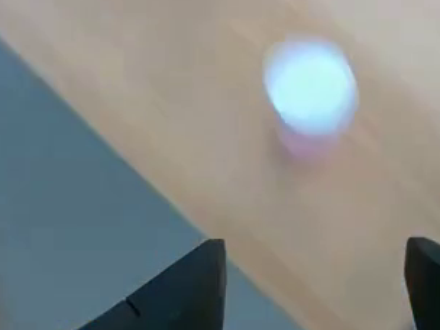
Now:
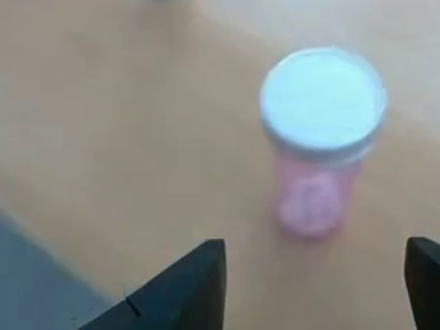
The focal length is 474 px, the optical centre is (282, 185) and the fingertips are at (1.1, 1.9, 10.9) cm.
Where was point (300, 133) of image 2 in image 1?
[287, 109]
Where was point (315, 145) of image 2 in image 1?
[297, 118]
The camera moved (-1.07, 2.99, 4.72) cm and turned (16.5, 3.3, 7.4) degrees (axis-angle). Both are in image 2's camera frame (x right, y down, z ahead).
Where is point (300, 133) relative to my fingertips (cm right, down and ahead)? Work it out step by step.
Same point in image 1: (287, 109)
Lens distortion: small
With the camera's turn undone = (287, 109) rotated by (-16.5, -3.3, -7.4) degrees = (259, 248)
Disparity in y = 248 − 133 = 115 px
Pixels from centre = 248 − 185 = 63 px
Depth = (focal length × move down − pixels from centre × move ahead) ÷ disparity = (474 × 2.99 − 63 × 4.72) ÷ 115 = (1417.26 − 297.36) ÷ 115 = 1119.9 ÷ 115 = 9.7 cm
Right of the camera = (x − centre x) × depth ÷ focal length = (300 − 282) × 9.7 ÷ 474 = 0.4 cm
Down from the camera = (y − centre y) × depth ÷ focal length = (133 − 185) × 9.7 ÷ 474 = -1.1 cm
Offset = (right, down, depth) − fingertips = (0.4, -1.1, 9.7) − (1.1, 1.9, 10.9) = (-0.7, -3.0, -1.2) cm
Between the fingers? no
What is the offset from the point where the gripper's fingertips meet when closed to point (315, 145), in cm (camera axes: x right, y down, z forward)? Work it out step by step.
Same point in image 1: (297, 118)
Lens distortion: small
With the camera's turn undone = (297, 118) rotated by (-16.5, -3.3, -7.4) degrees = (270, 256)
Disparity in y = 256 − 145 = 111 px
Pixels from centre = 256 − 185 = 71 px
Depth = (focal length × move down − pixels from centre × move ahead) ÷ disparity = (474 × 2.99 − 71 × 4.72) ÷ 111 = (1417.26 − 335.12) ÷ 111 = 1082.14 ÷ 111 = 9.7 cm
Right of the camera = (x − centre x) × depth ÷ focal length = (315 − 282) × 9.7 ÷ 474 = 0.7 cm
Down from the camera = (y − centre y) × depth ÷ focal length = (145 − 185) × 9.7 ÷ 474 = -0.8 cm
Offset = (right, down, depth) − fingertips = (0.7, -0.8, 9.7) − (1.1, 1.9, 10.9) = (-0.4, -2.7, -1.2) cm
Between the fingers? no
